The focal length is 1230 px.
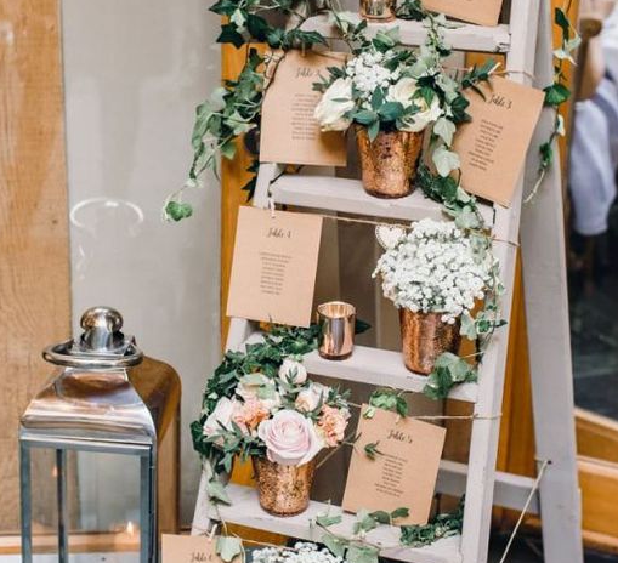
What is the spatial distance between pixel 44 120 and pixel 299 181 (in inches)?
27.7

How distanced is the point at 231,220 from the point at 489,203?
2.06 feet

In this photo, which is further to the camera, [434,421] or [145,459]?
[434,421]

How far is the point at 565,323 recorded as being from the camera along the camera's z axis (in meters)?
2.41

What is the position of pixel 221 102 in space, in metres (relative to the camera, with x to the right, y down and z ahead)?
(-0.15, -0.30, 2.04)

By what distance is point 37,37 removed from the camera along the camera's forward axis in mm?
2395

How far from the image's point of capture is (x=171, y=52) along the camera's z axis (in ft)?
7.98

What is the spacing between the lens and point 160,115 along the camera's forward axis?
97.1 inches

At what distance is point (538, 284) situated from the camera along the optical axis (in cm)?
236

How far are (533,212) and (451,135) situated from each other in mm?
453

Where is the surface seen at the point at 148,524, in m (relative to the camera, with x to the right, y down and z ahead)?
(-0.27, 0.41, 2.04)

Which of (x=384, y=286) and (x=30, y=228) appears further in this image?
(x=30, y=228)

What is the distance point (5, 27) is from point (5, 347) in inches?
25.8

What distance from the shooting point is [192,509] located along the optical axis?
8.56 ft

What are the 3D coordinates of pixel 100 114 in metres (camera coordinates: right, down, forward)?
(-0.42, -0.33, 2.45)

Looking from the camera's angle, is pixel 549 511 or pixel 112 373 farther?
pixel 549 511

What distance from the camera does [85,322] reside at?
205 cm

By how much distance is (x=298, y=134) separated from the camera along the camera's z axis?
1.96 metres

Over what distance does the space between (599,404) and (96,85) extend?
1.69 metres

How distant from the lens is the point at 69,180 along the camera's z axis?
2.48 metres

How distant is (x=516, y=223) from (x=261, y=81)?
468 millimetres
